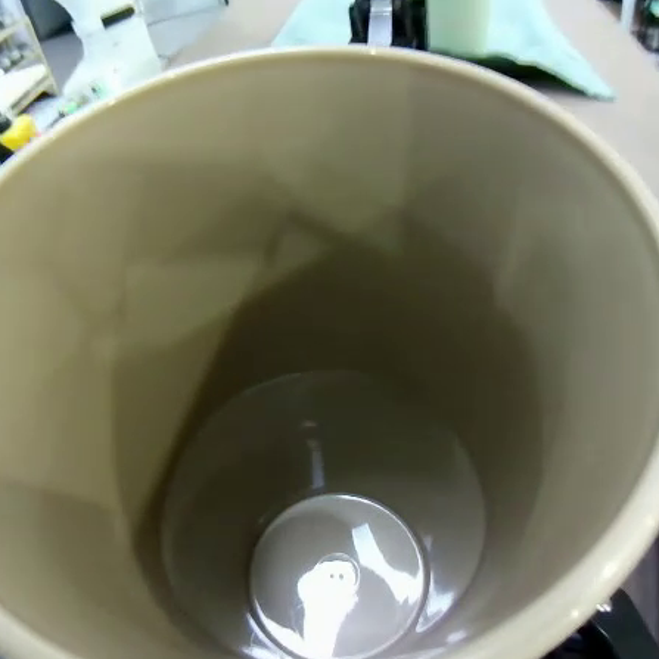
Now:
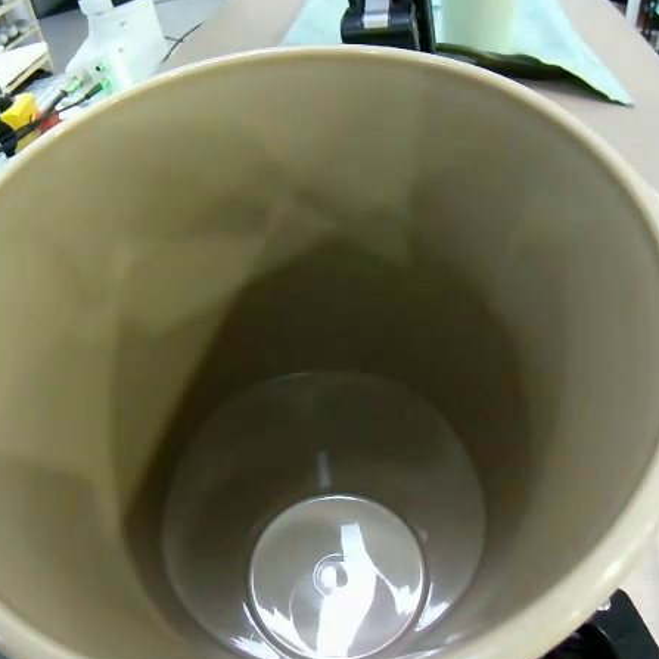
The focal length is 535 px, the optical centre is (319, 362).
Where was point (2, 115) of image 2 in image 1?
[1, 138]
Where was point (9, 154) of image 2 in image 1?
hidden
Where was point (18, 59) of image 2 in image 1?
[19, 82]
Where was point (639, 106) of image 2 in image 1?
[620, 100]
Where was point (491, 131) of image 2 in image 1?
[393, 119]
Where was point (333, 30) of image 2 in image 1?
[315, 41]
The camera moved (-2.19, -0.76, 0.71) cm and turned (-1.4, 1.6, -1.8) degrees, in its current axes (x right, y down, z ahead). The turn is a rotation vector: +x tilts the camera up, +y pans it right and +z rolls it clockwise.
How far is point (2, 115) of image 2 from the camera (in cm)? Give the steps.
In image 1: (1, 138)
Lens distortion: too large to triangulate
Estimated depth: about 67.3 cm
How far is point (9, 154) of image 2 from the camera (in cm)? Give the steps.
In image 1: hidden, so can't triangulate
Estimated depth: about 71.9 cm
